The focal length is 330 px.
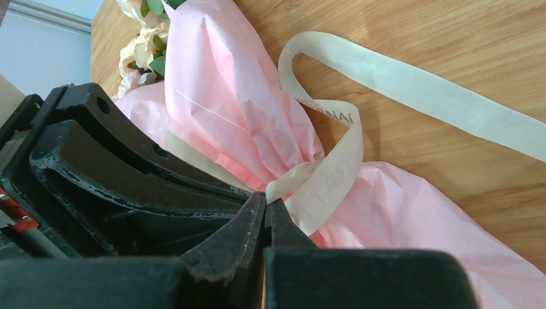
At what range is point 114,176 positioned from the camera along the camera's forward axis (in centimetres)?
12.3

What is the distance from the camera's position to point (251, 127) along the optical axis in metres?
0.240

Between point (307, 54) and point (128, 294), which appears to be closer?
point (128, 294)

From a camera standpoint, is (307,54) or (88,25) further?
(88,25)

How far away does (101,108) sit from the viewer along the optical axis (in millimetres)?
140

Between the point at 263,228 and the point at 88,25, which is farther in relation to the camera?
the point at 88,25

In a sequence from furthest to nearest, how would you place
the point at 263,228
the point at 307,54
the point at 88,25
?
the point at 88,25 → the point at 307,54 → the point at 263,228

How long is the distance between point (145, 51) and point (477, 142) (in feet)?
1.238

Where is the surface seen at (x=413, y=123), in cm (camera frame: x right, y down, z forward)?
(9.2, -2.0, 21.3)

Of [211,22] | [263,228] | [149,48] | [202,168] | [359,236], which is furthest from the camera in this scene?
[149,48]

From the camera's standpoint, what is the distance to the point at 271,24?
12.84 inches

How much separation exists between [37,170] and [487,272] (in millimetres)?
195

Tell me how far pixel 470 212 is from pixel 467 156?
0.107 feet

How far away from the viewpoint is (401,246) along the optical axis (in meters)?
0.187

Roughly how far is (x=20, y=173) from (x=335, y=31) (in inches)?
9.27

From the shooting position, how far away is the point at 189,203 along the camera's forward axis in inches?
5.68

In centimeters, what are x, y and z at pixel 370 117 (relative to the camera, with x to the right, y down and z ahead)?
(7.1, -2.7, 23.7)

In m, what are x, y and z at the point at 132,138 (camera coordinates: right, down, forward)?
(-0.062, -0.007, 0.146)

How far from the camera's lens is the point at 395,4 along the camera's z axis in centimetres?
22.8

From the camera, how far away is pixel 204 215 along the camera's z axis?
0.145 meters

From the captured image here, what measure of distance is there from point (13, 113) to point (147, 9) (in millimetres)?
293

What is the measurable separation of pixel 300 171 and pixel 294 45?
141mm

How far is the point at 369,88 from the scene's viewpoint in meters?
0.239
